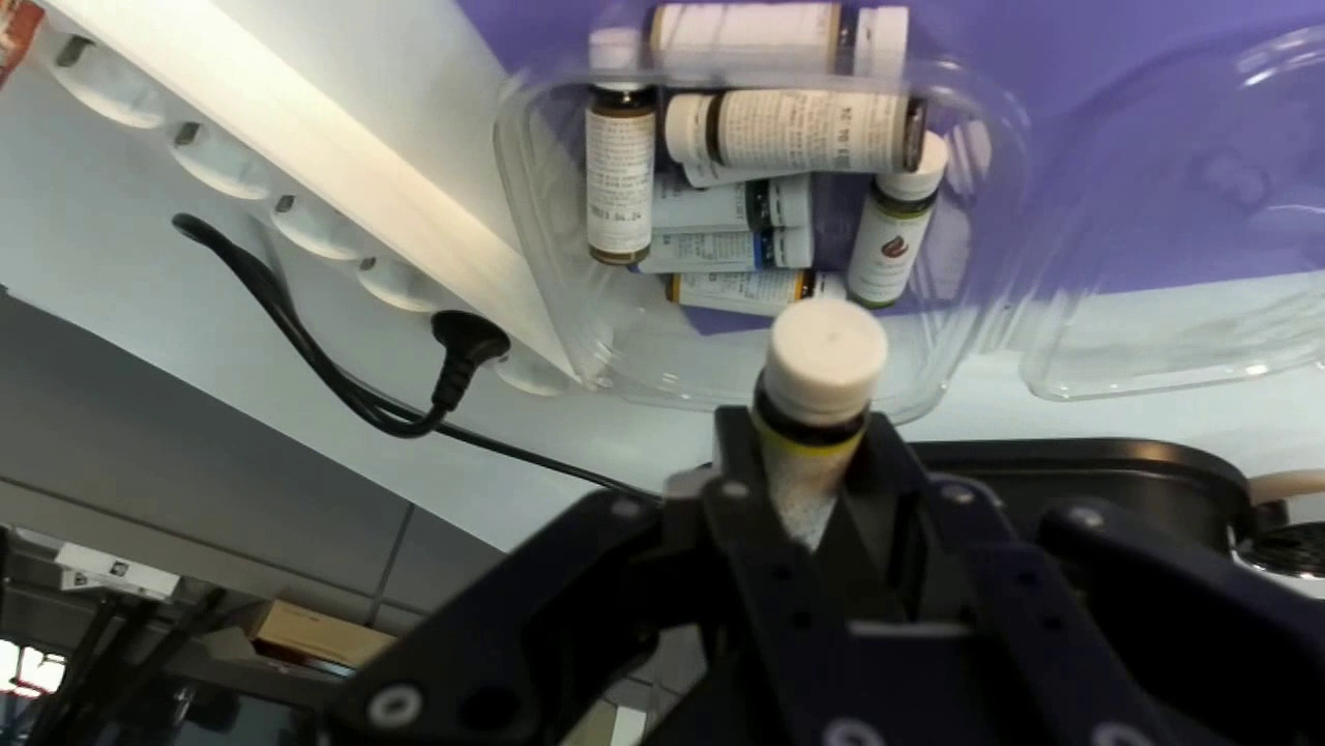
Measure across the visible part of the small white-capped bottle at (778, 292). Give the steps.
True size ≈ 7.8 cm
Edge pixels: (667, 296), (845, 290)
Size in pixels = √((845 - 667)² + (296 - 290)²) = 178 px
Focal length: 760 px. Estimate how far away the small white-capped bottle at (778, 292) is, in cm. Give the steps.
Depth = focal length × true size / size in pixels = 760 × 7.8 / 178 = 33.3 cm
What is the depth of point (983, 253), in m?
0.316
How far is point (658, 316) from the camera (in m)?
0.394
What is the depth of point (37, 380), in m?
1.106
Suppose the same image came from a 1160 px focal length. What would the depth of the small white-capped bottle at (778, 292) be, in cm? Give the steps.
Depth = focal length × true size / size in pixels = 1160 × 7.8 / 178 = 50.8 cm
